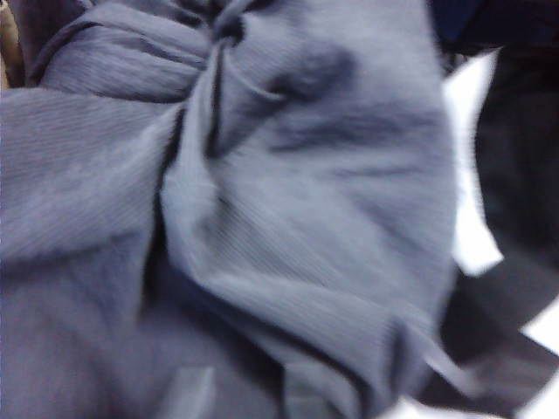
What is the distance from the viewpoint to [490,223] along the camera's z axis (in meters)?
0.241

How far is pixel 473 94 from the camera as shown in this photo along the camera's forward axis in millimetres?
266

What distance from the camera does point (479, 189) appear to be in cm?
24.8
